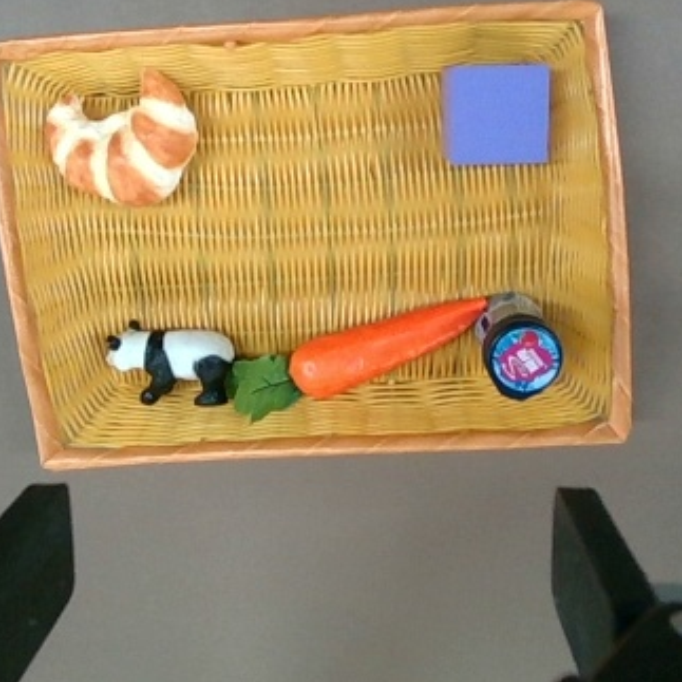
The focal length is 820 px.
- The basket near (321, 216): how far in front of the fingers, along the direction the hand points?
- About 0.424 m, forward only.
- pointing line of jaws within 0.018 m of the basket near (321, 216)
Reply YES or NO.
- NO.
